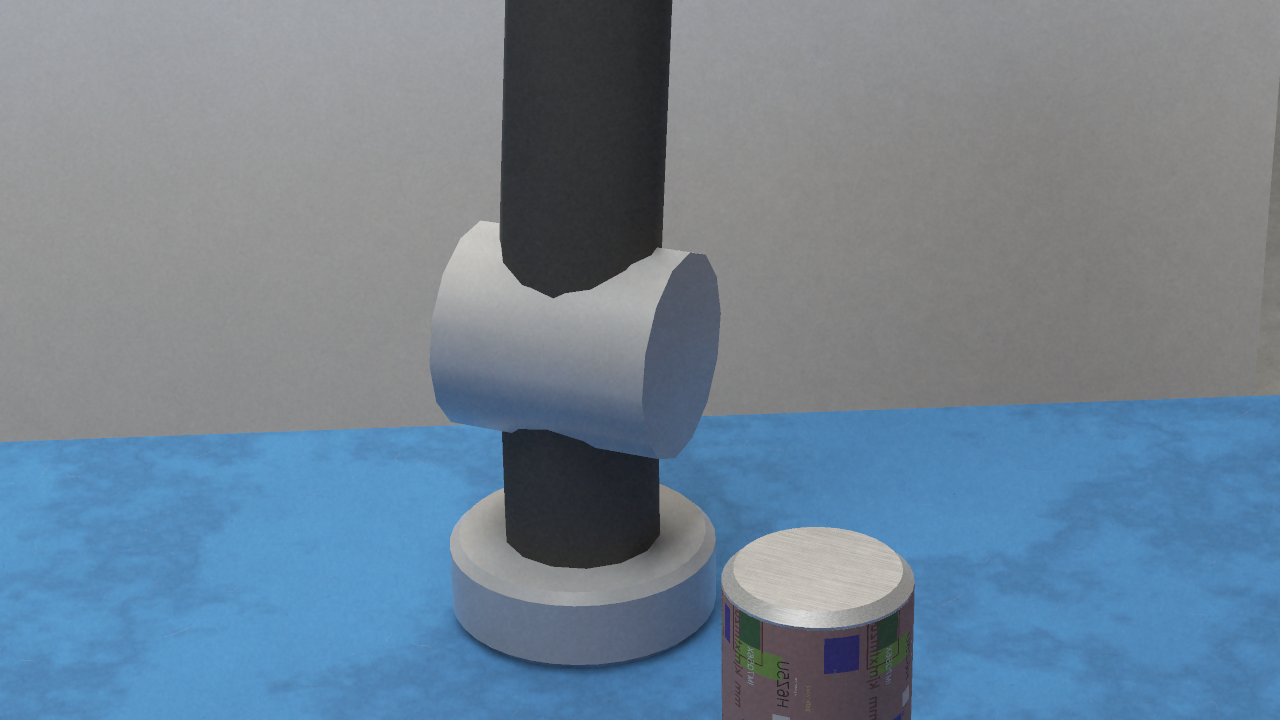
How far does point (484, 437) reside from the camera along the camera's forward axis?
4.581 feet

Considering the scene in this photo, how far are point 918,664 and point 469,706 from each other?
18.0cm

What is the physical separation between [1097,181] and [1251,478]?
0.365 meters

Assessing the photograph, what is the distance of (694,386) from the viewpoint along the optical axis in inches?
47.62

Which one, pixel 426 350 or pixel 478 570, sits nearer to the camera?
pixel 478 570

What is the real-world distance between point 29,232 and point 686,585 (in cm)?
59.0

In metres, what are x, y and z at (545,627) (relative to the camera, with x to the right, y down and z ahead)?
(-0.037, 0.106, 1.204)

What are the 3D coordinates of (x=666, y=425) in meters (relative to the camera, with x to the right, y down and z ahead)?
(0.010, 0.026, 1.186)

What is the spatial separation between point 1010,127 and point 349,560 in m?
0.536

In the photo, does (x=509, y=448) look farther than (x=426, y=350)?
No

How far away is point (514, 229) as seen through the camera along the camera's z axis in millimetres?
1174

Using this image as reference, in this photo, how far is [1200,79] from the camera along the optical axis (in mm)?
1658

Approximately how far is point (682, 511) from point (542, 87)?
0.206 metres

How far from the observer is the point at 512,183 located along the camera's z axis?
3.838ft

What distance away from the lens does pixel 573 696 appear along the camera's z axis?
47.07 inches

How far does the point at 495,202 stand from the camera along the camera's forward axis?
1668mm

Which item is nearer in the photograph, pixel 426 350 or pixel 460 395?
pixel 460 395

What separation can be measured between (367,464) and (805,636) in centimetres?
40.5

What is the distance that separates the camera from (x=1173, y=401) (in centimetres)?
141.9

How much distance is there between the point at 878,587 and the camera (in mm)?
1026

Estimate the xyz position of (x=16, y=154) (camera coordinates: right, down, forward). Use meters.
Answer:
(-0.336, -0.111, 1.642)
